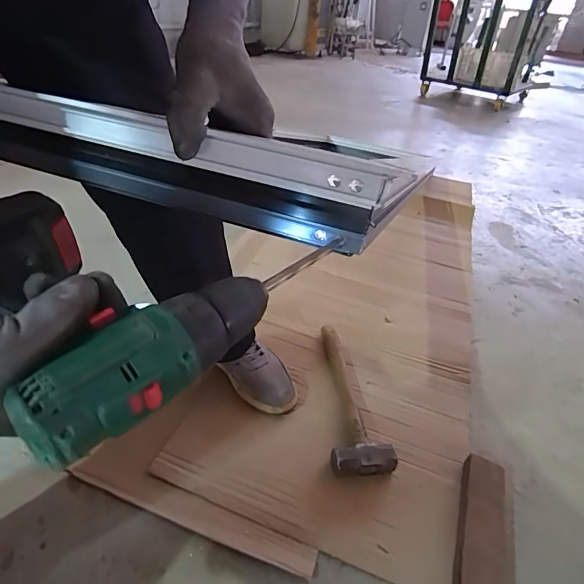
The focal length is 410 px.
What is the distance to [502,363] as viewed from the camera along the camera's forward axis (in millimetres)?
960

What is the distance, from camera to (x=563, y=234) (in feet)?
5.138

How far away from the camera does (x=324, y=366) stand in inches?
34.44

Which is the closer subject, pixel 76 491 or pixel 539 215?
pixel 76 491

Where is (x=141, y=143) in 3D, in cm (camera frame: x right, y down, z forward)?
(-14.0, -13.8, 38.3)

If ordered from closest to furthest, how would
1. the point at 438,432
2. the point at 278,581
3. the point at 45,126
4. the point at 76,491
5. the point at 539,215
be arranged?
the point at 45,126 → the point at 278,581 → the point at 76,491 → the point at 438,432 → the point at 539,215

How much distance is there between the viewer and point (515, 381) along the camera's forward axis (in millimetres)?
911

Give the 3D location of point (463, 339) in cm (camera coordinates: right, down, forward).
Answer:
(41.5, 11.6, 99.7)

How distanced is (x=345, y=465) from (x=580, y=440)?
1.633ft

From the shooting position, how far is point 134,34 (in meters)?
0.408

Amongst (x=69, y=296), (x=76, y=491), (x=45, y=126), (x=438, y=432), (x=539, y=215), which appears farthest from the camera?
(x=539, y=215)

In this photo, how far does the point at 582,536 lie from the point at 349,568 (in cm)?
37.6

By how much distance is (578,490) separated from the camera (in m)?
0.713

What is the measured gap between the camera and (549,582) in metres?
0.585

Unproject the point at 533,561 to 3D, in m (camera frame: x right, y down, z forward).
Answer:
(0.356, 0.397, 0.607)

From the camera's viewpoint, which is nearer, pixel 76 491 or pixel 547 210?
pixel 76 491

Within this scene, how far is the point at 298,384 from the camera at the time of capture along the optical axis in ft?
2.699

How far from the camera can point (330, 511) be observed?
63.2cm

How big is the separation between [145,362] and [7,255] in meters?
0.155

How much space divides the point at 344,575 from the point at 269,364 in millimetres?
361

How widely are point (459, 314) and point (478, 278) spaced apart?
25.0 centimetres

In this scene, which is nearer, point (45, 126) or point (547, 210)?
point (45, 126)

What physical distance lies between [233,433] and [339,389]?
0.227 meters
